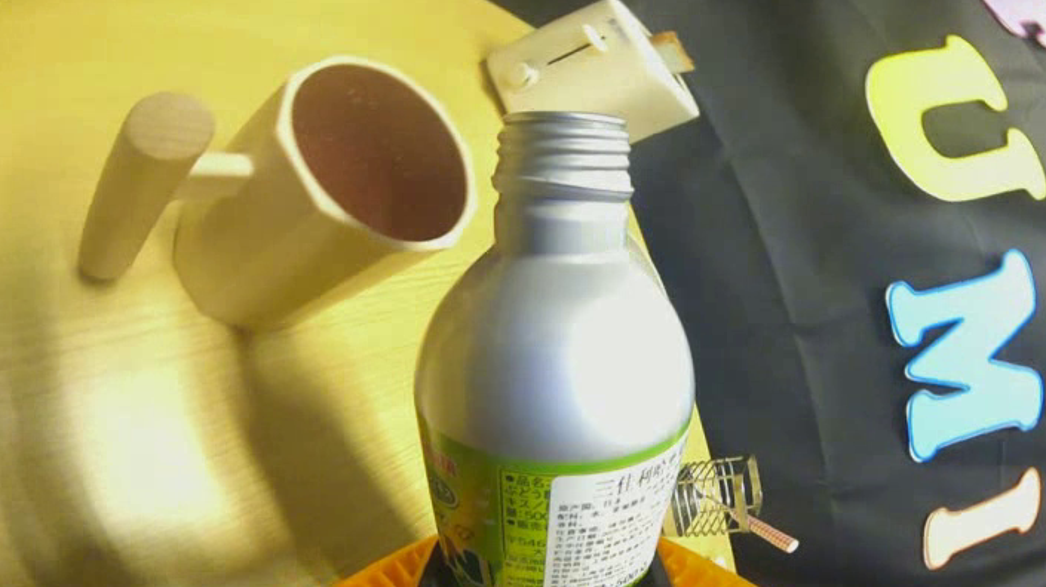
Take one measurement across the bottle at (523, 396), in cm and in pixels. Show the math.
Actual size ≈ 5.5 cm
Edges: (416, 396), (695, 396)
Apparent size = 695 - 416 = 279 px
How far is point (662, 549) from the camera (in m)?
0.133
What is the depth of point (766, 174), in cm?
64.4
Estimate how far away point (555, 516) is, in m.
0.091
